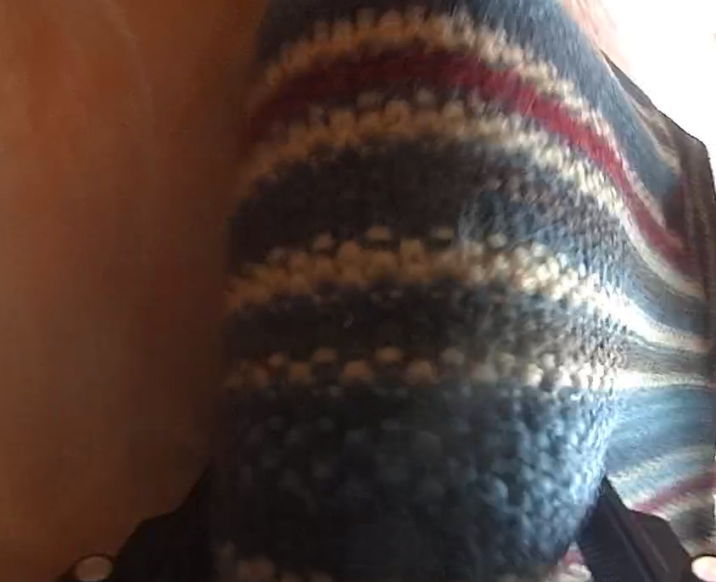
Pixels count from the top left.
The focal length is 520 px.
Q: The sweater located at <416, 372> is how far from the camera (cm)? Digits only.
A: 7.0
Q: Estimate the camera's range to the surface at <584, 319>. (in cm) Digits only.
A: 8.4
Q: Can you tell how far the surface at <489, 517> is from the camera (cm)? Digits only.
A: 6.9
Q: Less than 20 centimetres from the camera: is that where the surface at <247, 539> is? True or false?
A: true
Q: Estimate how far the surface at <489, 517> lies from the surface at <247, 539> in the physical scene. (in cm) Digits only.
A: 3.7
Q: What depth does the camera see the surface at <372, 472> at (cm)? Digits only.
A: 6.7
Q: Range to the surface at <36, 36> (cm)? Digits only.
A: 7.6
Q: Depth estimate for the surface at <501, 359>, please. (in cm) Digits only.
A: 7.3
